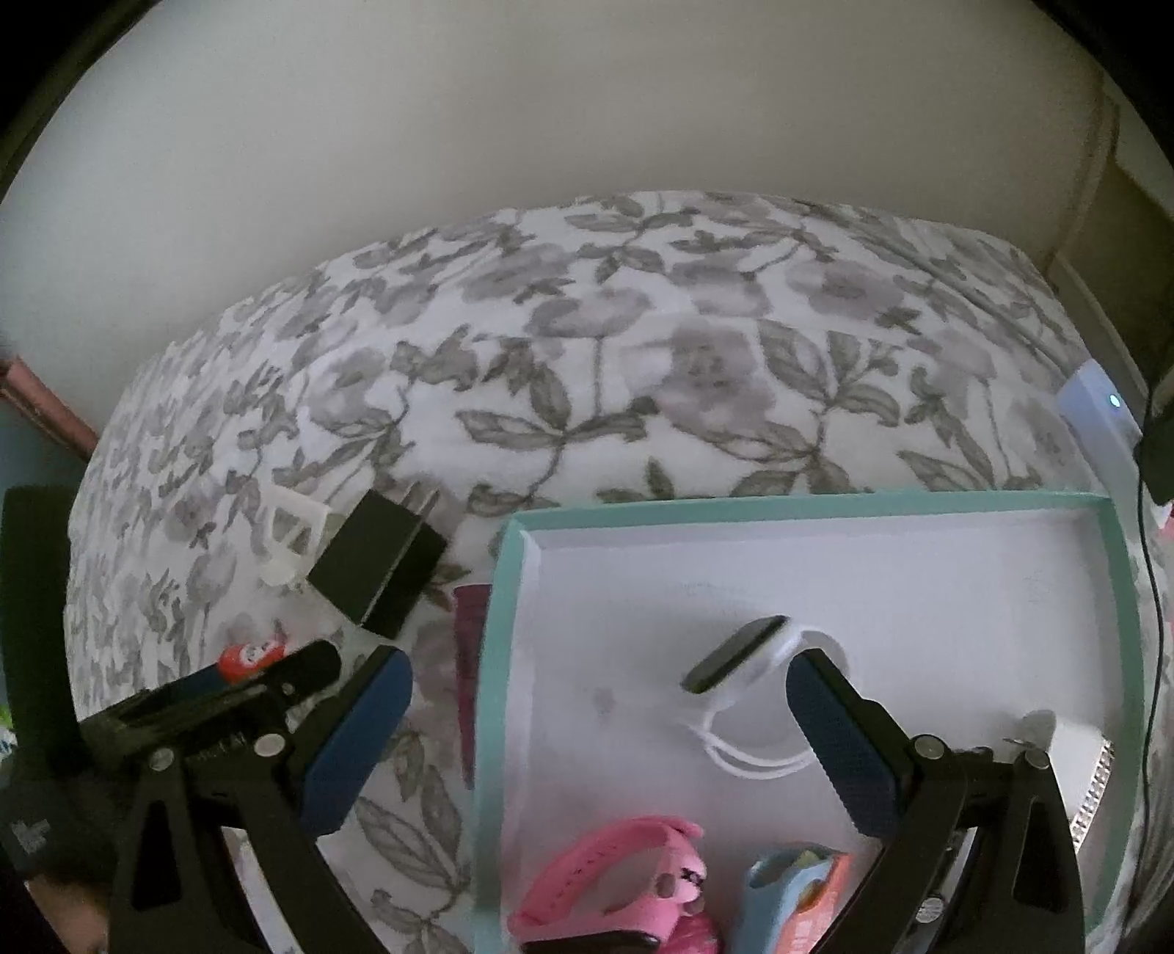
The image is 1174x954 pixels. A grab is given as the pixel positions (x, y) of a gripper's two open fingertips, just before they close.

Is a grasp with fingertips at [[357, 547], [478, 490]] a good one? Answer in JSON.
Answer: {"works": false, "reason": "finger_hits_object"}

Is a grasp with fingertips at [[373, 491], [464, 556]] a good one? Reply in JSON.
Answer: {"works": true}

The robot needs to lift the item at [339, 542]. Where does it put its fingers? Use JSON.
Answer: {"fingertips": [[324, 600], [457, 528]]}

